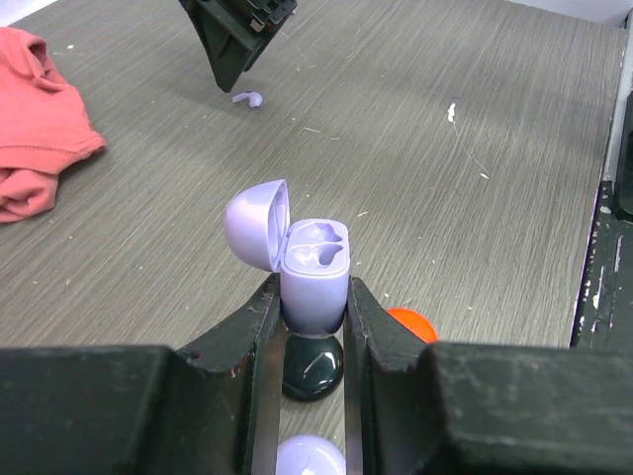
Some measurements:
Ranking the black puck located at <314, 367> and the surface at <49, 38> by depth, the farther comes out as the surface at <49, 38>.
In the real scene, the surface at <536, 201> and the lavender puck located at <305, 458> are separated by 28.4 cm, point to point.
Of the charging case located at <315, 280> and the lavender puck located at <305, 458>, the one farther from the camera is the lavender puck.
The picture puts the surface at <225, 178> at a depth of 34.9 cm.
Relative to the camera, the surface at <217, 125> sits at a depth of 38.9 cm.
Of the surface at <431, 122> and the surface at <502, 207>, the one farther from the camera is the surface at <431, 122>.
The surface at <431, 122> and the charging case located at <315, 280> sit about 33.9 cm from each other.
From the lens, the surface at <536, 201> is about 34.0 cm away.
